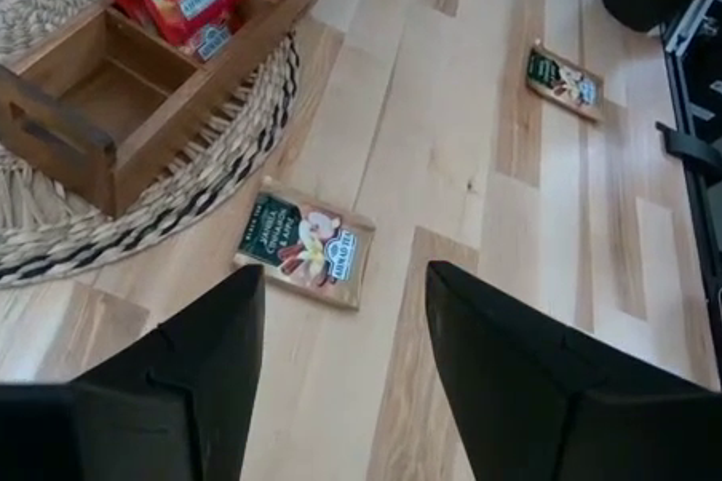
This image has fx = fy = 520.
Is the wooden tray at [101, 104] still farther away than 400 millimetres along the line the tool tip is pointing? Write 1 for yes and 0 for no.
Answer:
0
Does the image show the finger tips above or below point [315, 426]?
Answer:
above
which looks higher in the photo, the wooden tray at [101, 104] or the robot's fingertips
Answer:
the wooden tray at [101, 104]
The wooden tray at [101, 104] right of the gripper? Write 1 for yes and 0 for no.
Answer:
0
